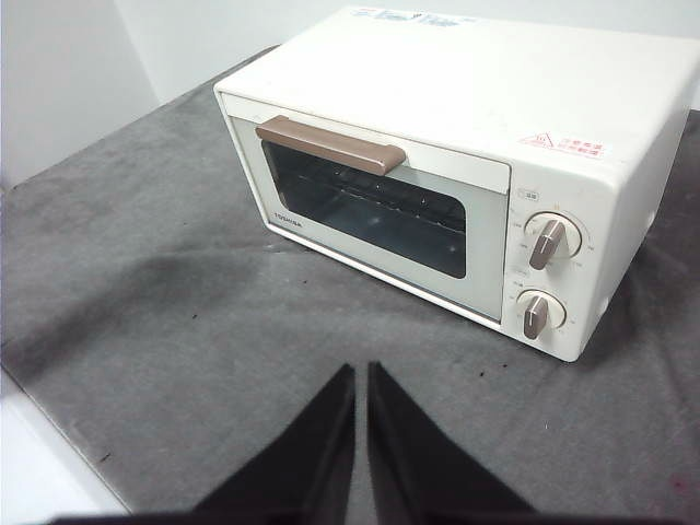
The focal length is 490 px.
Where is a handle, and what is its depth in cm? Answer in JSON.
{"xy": [370, 158], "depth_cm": 36.5}
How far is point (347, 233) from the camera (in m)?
0.506
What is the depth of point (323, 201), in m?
0.542
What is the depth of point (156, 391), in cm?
47.0
